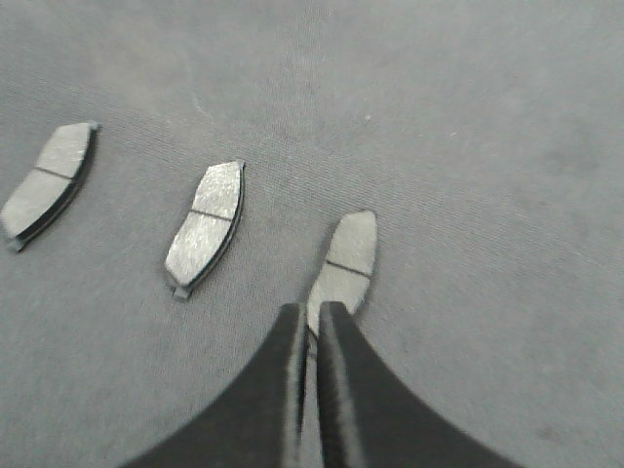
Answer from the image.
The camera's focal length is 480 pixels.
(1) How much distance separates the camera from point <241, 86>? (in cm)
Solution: 41.5 centimetres
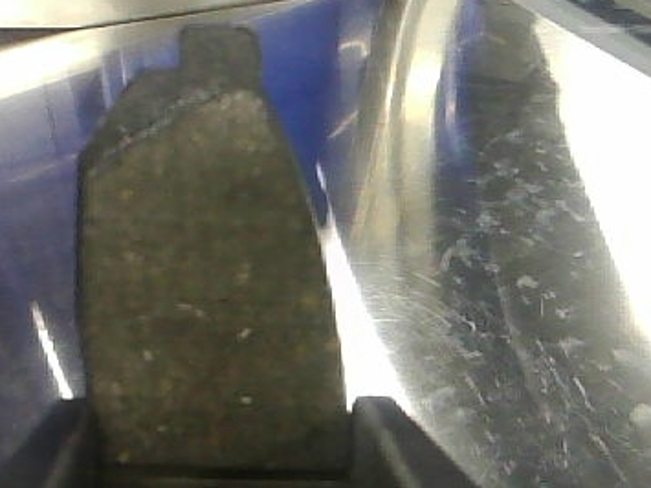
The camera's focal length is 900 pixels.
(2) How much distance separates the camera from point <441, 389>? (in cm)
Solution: 42.6 centimetres
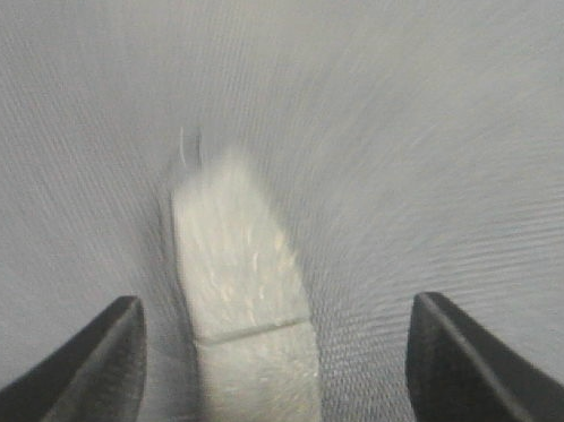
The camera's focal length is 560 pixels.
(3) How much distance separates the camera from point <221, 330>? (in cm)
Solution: 16.0 centimetres
